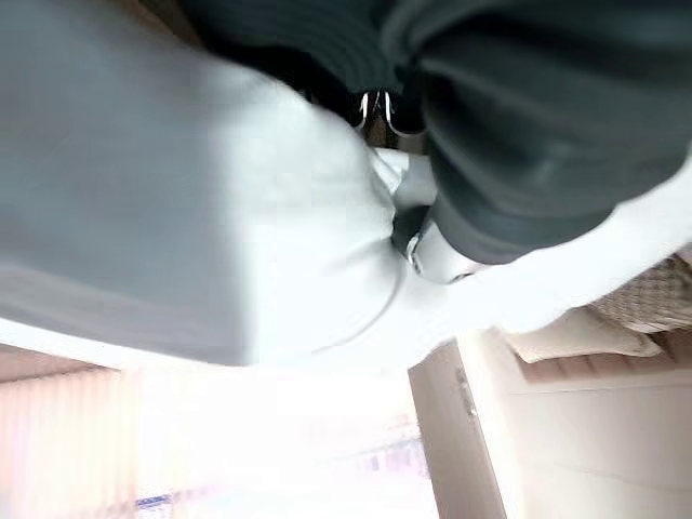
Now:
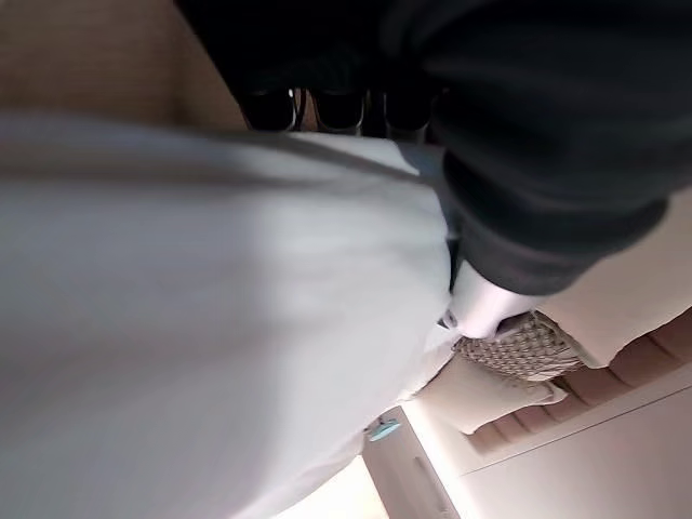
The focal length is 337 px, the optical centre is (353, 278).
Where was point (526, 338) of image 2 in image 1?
[654, 286]
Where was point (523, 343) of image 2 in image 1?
[650, 290]
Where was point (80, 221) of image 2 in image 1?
out of view
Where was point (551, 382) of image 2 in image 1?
[649, 336]
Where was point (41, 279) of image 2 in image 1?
out of view
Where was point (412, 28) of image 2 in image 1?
on the gripper
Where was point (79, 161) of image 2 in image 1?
out of view
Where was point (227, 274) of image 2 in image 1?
out of view
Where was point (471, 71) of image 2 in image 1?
on the gripper
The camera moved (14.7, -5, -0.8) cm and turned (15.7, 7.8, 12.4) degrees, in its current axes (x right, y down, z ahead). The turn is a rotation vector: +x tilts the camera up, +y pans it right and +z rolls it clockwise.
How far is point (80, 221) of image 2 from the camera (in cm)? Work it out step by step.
Same point in image 1: out of view, so can't triangulate
Depth by eye ≈ 8.5 cm
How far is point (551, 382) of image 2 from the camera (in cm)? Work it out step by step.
Same point in image 1: (649, 336)
Lens distortion: small
With the camera's turn undone = (649, 336) rotated by (-15.7, -7.8, -12.4) degrees = (605, 366)
Parallax in x = 605 - 551 = 54 px
Pixels from centre = 605 - 353 = 252 px
Depth = (focal length · move right - pixels from centre · move ahead) / parallax = (337 · 14.7 - 252 · (-0.8)) / 54 = (4953.9 - (-201.6)) / 54 = 5155.5 / 54 = 95.5 cm
